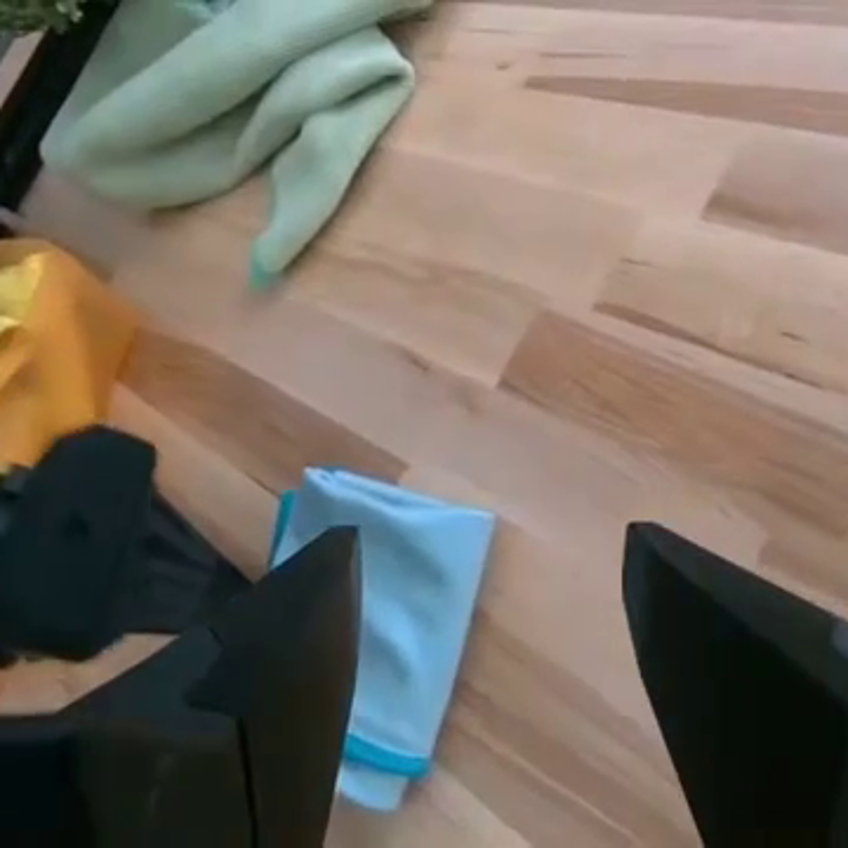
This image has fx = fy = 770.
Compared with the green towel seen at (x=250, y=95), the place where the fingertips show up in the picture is lower.
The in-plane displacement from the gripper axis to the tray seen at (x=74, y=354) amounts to 214 millimetres left and 59 millimetres down.
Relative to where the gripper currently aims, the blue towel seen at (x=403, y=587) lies 19 millimetres left and 97 millimetres down.
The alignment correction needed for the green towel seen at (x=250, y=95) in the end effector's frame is 112 millimetres left and 81 millimetres up.
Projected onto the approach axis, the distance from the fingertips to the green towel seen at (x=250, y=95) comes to 381 millimetres.
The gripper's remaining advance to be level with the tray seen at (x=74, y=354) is 329 millimetres.
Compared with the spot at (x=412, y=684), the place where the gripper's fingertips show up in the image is higher.
